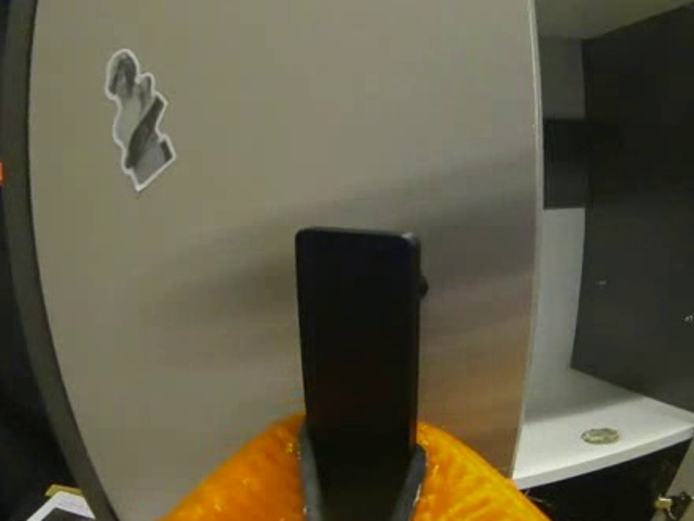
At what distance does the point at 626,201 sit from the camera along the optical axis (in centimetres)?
47.4

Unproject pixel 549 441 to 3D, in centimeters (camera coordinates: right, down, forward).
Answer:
(16.2, 17.2, 36.7)

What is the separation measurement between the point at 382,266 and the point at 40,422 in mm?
872

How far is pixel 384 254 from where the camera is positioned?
119 mm

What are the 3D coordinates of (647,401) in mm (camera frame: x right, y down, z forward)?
(293, 170, 422)

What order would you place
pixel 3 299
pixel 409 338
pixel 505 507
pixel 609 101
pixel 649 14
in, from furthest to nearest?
pixel 3 299, pixel 609 101, pixel 649 14, pixel 409 338, pixel 505 507

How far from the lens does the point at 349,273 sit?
12.3 centimetres

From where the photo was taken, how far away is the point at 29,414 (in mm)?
712

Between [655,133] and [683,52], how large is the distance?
9.7 centimetres

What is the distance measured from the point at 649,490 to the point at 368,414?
46.2 centimetres

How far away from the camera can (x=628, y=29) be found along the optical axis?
41.0cm

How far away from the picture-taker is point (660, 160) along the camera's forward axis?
16.02 inches

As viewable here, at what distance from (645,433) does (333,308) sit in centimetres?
36.3

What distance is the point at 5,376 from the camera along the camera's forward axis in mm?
686

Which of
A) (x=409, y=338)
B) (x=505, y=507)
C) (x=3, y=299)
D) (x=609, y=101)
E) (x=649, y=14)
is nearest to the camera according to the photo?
(x=505, y=507)

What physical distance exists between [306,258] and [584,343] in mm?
564

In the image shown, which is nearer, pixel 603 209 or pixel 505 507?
pixel 505 507

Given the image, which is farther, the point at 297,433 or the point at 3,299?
the point at 3,299

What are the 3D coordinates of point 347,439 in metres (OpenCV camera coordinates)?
(0.000, 0.055, 0.129)

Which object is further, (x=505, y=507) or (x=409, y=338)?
(x=409, y=338)

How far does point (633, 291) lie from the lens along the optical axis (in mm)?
473

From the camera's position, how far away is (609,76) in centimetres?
46.6

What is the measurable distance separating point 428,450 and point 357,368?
0.03 m
